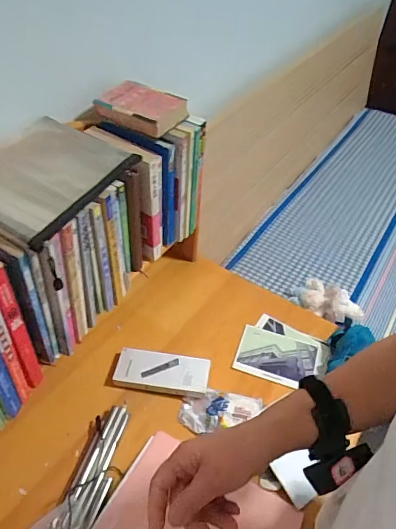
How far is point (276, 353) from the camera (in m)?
0.814
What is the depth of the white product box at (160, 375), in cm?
77.1
